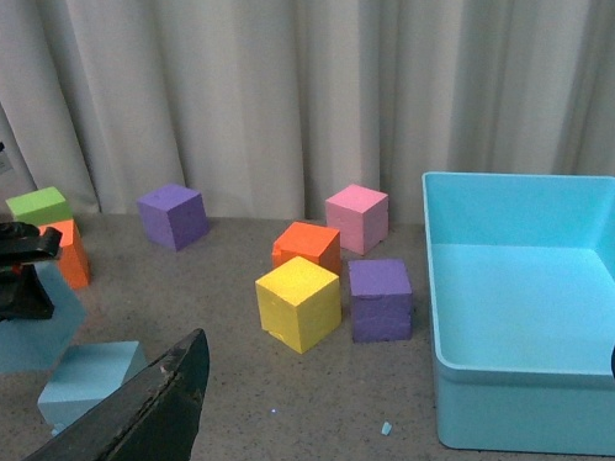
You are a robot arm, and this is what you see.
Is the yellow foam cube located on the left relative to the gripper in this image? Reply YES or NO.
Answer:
YES
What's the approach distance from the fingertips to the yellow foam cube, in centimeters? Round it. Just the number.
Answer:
29
